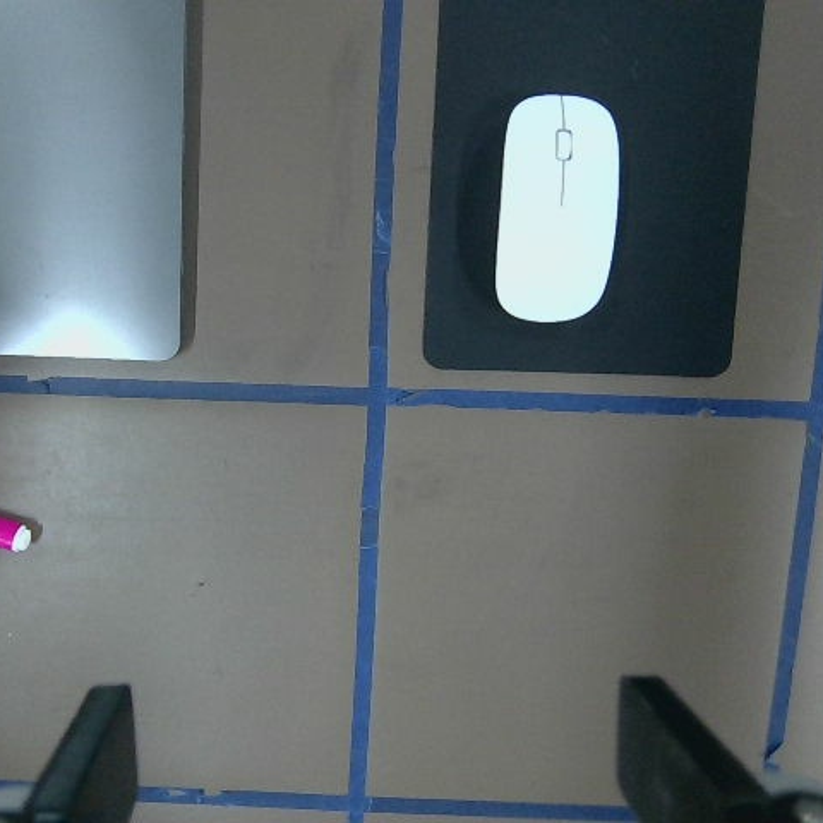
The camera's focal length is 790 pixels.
<question>I need to line up with the mouse. How far sideways?
A: 11.1cm to the right B: 11.1cm to the left</question>
<answer>A</answer>
<question>I need the approach-axis distance from the fingertips to the mouse.
A: 24.9cm B: 52.4cm C: 110.5cm D: 232.8cm</question>
<answer>A</answer>
<question>Looking at this wrist-camera photo, should the end effector go up or down to be pointed right at the mouse?
A: down B: up</question>
<answer>B</answer>
